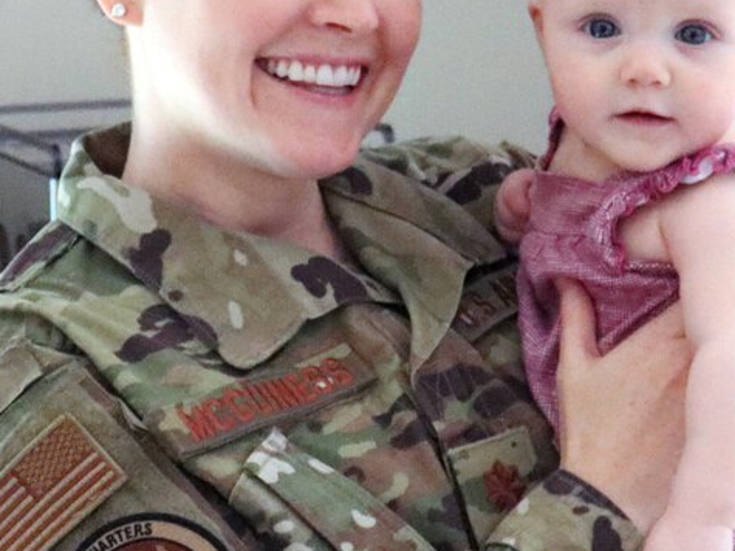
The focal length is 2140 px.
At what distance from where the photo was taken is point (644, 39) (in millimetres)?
1553

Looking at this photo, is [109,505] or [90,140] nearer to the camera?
[109,505]

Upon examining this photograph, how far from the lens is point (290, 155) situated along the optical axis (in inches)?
58.9

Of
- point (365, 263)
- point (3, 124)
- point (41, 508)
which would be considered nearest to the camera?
point (41, 508)

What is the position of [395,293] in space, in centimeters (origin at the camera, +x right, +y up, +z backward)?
(2, -1, -162)

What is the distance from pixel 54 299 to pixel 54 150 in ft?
3.53

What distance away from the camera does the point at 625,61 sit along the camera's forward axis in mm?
1547

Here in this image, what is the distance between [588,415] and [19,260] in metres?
0.43

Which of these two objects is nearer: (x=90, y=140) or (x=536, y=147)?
(x=90, y=140)

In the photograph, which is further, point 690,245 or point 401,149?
point 401,149

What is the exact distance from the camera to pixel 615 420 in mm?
1506

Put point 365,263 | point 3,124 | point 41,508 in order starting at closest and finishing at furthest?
point 41,508
point 365,263
point 3,124

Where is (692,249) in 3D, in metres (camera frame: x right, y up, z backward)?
(0.23, 0.02, -1.53)

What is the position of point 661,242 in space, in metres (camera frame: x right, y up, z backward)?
(0.22, 0.02, -1.57)

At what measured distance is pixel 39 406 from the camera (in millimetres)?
1399

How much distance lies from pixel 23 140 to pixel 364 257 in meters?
1.13

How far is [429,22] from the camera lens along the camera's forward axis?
3138mm

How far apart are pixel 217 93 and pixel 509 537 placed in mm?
367

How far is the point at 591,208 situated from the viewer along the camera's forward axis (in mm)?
1592

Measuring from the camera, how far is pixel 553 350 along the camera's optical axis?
5.25ft

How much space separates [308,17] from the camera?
1486mm

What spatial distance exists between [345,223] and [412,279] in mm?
88

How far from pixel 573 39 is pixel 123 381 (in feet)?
1.39
